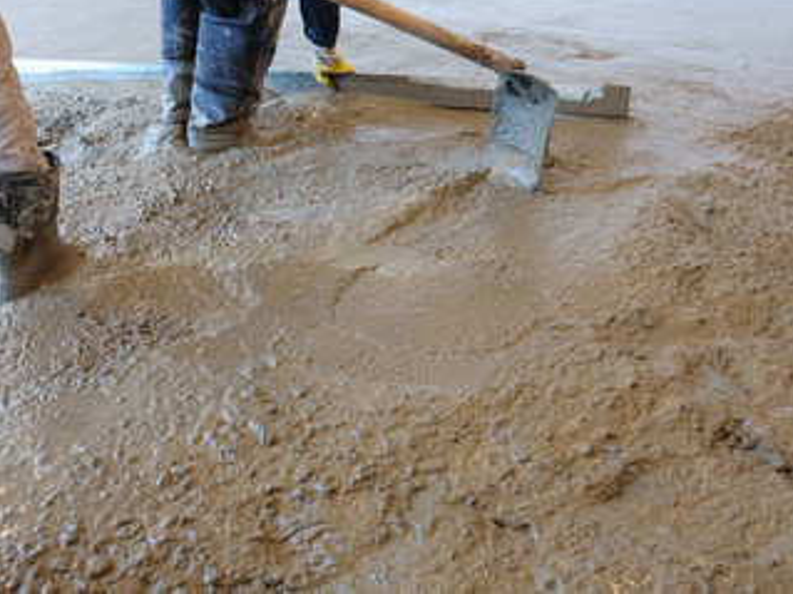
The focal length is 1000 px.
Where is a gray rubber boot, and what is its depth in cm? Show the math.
Pixel: (23, 229)
Edges: (21, 172), (31, 292)
Apparent size = sqrt((31 - 21)^2 + (292 - 172)^2) = 120 px
Real size: about 21.7 cm
Depth = focal length * real size / apparent size = 1000 * 21.7 / 120 = 180.8 cm
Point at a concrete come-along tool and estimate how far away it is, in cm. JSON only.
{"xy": [513, 83], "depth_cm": 218.7}
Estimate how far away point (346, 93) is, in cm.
275.3
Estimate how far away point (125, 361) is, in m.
1.663
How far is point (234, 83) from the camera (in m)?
2.357
